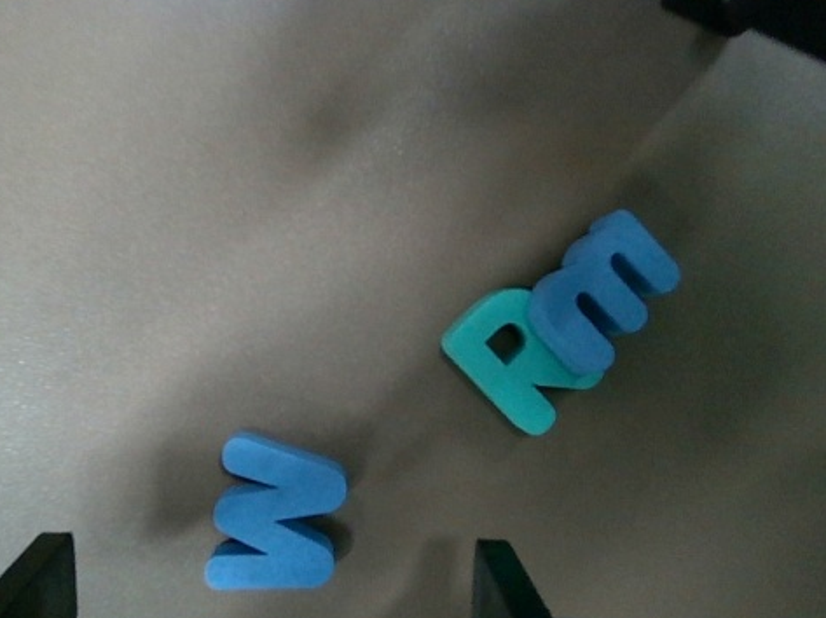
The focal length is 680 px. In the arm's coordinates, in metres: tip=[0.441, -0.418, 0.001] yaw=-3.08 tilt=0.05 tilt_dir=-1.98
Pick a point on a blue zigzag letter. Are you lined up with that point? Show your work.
Blue zigzag letter: at (275, 552)
Spot straight below the gripper: (275, 570)
Error right in the picture ~ 0.000 m
Error up in the picture ~ 0.004 m
Picture right, in the arm's axes = (cos(yaw), sin(yaw)) = (cos(-3.08), sin(-3.08)) = (-0.998, -0.062)
Picture up, in the arm's axes = (-sin(yaw), cos(yaw)) = (0.062, -0.998)
Move = error right * picture right + error up * picture up = 0.000 * (-0.998, -0.062) + 0.004 * (0.062, -0.998) = (0.000, -0.004) m
New position = tip + move = (0.441, -0.418) + (0.000, -0.004) = (0.441, -0.422) m
Length of the move = sqrt(0.000**2 + (-0.004)**2) = 0.004 m
Lined up (within 0.02 m)? 0.004 < 0.02, so yes
